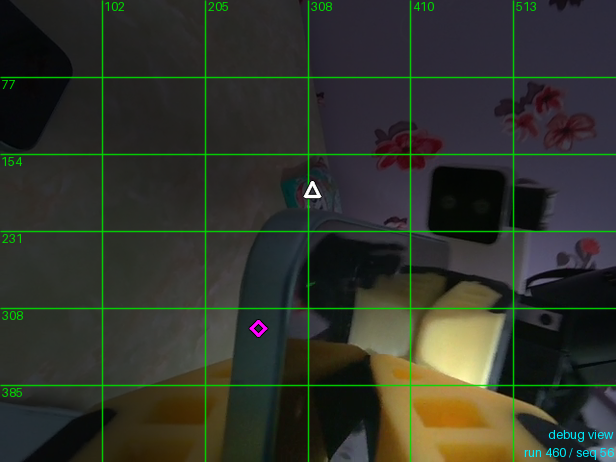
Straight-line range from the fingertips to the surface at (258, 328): 2 inches.
